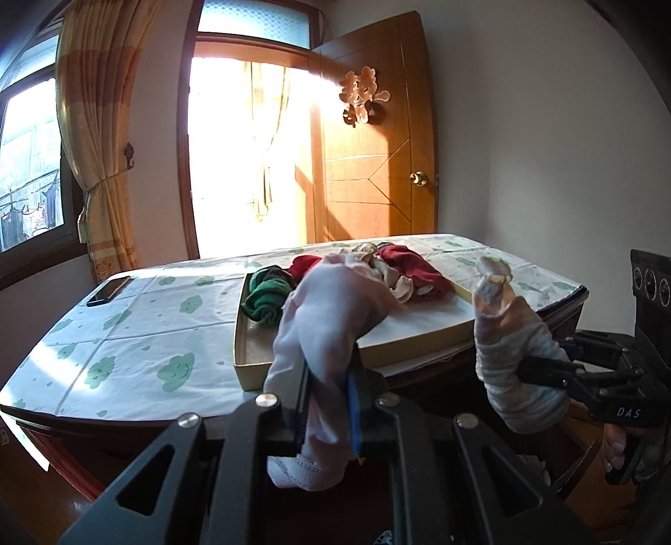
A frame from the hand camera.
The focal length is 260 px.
In this image, the depth of the orange-brown wooden door at pixel (378, 138) is roughly 106cm.
From where the picture was taken, the spot at (261, 131) is about 258cm away.
Of the thin cream curtain at pixel (266, 138) and the spot at (334, 237), the shallower in depth is the spot at (334, 237).
The camera is separated from the spot at (228, 179) by 260cm.
The actual distance between the orange-brown wooden door at pixel (378, 138) and the spot at (396, 355) is close to 114cm.
Comparing the spot at (266, 97) and the spot at (190, 219), the more distant object is the spot at (266, 97).
The z-distance from the camera to the spot at (396, 355) is 24cm.
